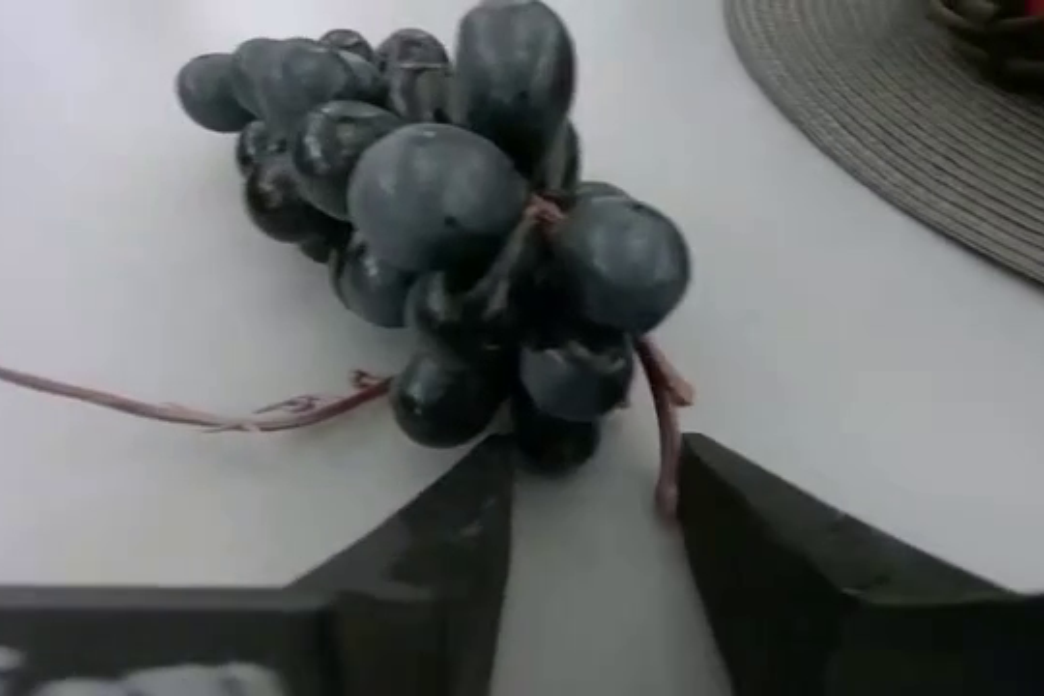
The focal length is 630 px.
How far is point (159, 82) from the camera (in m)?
0.173
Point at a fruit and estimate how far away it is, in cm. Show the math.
Position in the image: (437, 184)
Opposite edges: (366, 154), (501, 244)
Span in the image = sqrt((501 - 366)^2 + (244 - 154)^2) = 162 px
Real span ≈ 2.2 cm
Distance = focal length * real span / span in the image = 630 * 2.2 / 162 = 8.6 cm
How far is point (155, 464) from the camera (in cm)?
10.4
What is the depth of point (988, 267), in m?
0.138
